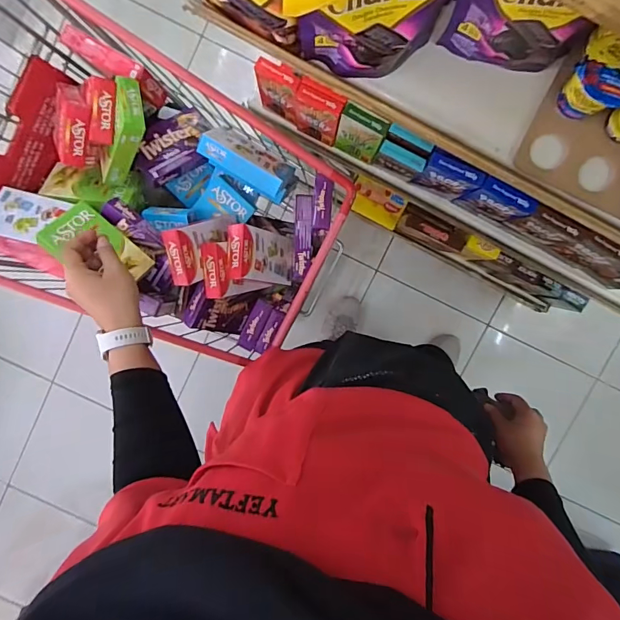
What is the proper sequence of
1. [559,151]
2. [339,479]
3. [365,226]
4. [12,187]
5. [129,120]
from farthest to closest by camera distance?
[365,226] > [12,187] > [129,120] > [559,151] > [339,479]

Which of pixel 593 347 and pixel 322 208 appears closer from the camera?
pixel 322 208

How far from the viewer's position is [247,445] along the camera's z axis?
317 millimetres

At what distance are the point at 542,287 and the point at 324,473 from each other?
0.967 m

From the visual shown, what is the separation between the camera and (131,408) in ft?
1.627

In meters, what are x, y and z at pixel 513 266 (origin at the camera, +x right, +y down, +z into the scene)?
(0.496, -0.105, 1.042)

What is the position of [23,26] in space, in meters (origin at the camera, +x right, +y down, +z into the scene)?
(-0.399, -0.395, 0.598)

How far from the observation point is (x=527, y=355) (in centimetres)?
133.1

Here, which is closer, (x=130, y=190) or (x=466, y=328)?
(x=130, y=190)

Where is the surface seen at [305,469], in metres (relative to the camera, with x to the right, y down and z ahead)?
(-0.003, 0.109, 0.294)

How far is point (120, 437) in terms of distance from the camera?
48.1 centimetres

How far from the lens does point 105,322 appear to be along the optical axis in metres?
0.499

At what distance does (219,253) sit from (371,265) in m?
0.752

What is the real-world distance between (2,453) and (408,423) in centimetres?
158.4

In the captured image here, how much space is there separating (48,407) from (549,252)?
1.497 m

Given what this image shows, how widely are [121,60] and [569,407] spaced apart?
58.69 inches

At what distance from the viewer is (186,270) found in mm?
642

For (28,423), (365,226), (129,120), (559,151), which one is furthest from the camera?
(28,423)

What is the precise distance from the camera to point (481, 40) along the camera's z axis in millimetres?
449

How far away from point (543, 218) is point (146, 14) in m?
1.220

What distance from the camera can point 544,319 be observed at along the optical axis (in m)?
1.312

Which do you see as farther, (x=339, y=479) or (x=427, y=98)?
(x=427, y=98)

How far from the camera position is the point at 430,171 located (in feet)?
2.309
